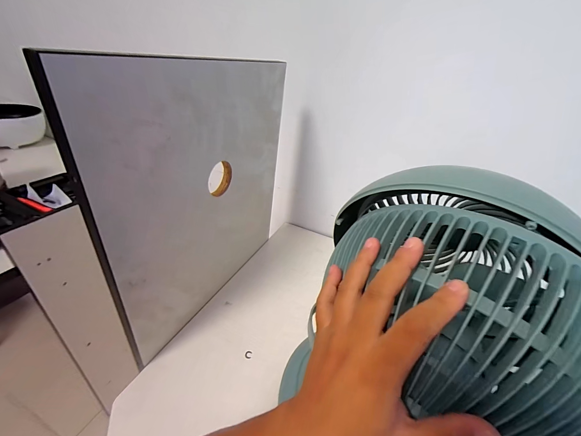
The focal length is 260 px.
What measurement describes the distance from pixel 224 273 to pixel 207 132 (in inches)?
12.02

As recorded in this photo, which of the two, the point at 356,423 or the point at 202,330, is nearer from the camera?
the point at 356,423

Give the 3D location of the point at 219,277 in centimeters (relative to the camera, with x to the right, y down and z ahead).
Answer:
(-14.7, 12.3, 54.5)

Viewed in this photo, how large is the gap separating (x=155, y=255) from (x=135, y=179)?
0.380 feet

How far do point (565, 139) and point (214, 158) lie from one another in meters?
1.039

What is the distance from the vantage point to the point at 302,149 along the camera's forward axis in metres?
0.685

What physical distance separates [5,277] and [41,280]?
7.2 cm

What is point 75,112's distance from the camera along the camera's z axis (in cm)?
22.0

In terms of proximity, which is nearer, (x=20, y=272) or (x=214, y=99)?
(x=214, y=99)

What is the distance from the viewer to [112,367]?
2.973 feet

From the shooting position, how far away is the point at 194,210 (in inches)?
15.79

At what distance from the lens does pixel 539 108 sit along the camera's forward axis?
0.811 meters

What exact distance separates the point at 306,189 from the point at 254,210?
213 millimetres

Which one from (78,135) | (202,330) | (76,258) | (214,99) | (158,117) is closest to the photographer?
(78,135)

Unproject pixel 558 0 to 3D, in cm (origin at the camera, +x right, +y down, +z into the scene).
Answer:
(68.8, -55.7, 67.3)

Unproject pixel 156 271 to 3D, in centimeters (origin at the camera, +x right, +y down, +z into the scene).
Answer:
(-19.0, 7.5, 37.1)

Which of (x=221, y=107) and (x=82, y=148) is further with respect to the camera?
(x=221, y=107)

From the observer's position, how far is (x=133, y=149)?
0.277 metres

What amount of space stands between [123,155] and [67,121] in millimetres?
57

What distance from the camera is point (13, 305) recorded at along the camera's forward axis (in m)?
1.345

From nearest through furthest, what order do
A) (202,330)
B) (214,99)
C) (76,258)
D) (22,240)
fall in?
1. (214,99)
2. (202,330)
3. (22,240)
4. (76,258)

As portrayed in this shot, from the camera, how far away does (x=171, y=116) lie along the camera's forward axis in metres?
0.305

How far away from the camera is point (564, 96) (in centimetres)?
76.7
